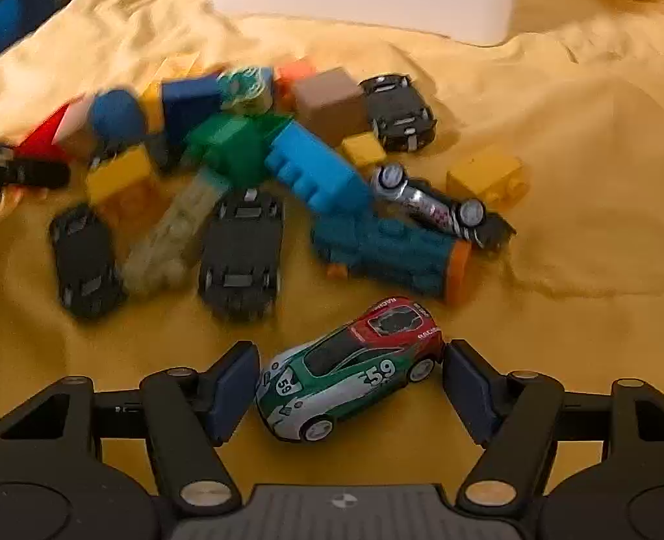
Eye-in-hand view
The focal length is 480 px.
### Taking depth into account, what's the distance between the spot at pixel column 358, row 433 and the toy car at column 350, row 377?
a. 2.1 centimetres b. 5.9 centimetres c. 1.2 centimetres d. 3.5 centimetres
d

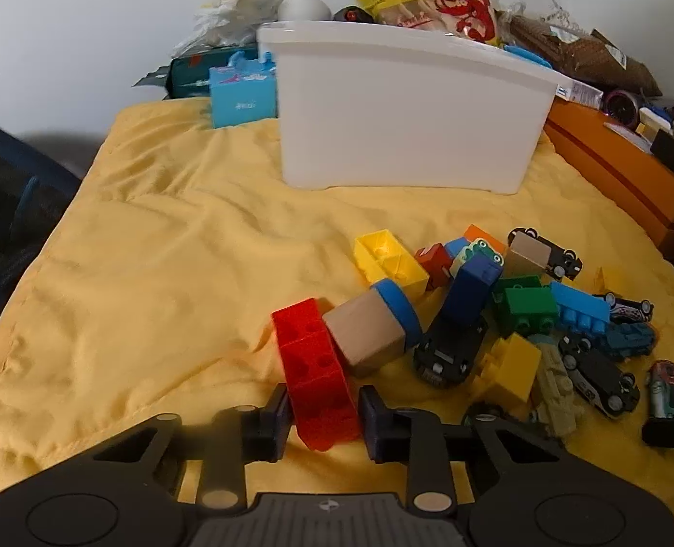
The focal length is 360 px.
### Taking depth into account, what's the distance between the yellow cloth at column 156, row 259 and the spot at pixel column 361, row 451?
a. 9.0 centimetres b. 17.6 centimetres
b

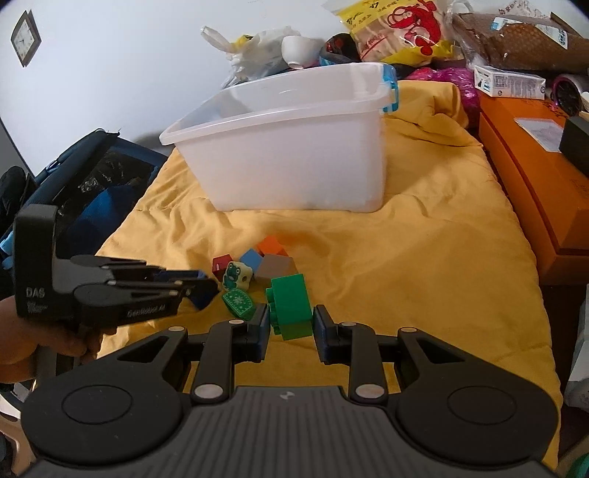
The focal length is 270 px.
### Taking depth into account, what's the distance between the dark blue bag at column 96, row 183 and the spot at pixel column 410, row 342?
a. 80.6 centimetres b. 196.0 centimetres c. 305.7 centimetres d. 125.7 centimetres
d

